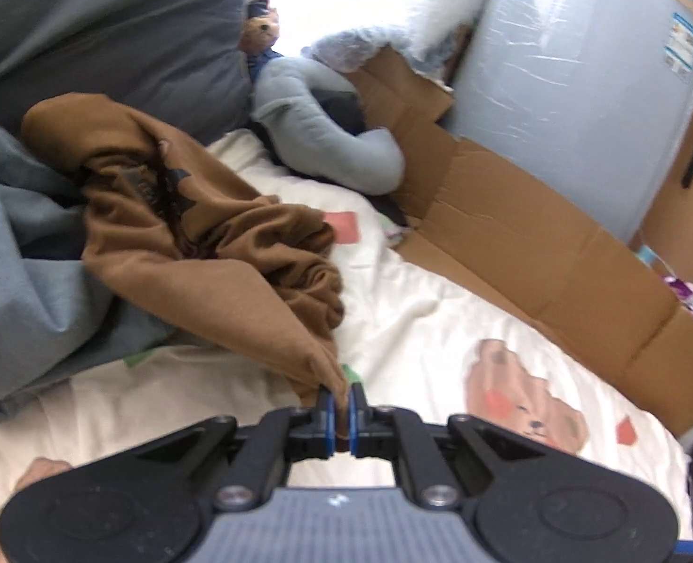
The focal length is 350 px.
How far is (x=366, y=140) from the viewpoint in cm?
52.5

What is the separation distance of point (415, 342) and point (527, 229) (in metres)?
0.333

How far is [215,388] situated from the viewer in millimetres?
248

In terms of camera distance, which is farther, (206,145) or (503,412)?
(206,145)

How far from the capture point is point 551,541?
3.9 centimetres

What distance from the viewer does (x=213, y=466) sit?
6.9cm

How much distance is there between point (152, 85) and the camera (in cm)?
33.5

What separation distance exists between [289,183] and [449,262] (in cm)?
33.8

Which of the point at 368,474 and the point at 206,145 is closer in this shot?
the point at 368,474

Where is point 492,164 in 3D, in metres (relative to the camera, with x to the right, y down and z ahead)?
(0.259, -0.212, 0.559)

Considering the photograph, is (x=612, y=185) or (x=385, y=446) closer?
(x=385, y=446)

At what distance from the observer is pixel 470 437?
78 millimetres

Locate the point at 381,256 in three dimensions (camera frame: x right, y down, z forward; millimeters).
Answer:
(48, -34, 481)

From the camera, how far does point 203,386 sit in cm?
24.5

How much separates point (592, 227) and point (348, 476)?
0.534 m

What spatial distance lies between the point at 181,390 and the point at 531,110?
2.165ft

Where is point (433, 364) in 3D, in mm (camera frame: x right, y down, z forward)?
(96, 90, 370)

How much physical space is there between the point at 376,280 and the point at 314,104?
266 millimetres

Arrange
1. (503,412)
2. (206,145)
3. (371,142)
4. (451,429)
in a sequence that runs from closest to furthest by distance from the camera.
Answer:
1. (451,429)
2. (503,412)
3. (206,145)
4. (371,142)

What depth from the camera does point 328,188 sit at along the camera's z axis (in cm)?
47.9

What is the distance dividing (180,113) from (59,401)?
14.52 inches

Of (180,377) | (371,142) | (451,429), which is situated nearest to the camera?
(451,429)

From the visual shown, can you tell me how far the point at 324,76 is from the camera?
21.02 inches
